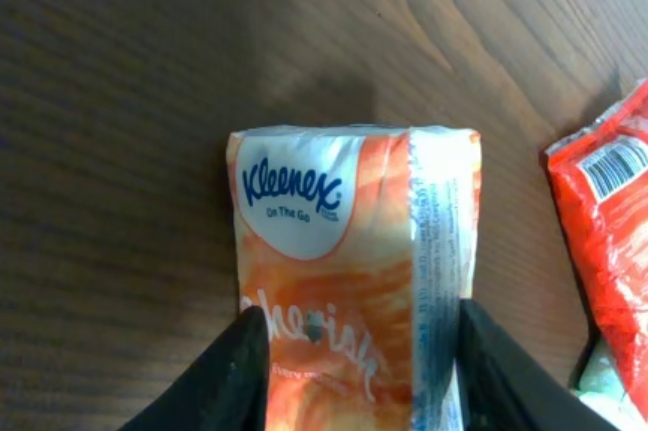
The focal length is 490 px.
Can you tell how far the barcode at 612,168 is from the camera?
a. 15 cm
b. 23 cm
b
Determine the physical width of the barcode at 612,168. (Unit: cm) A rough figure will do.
2 cm
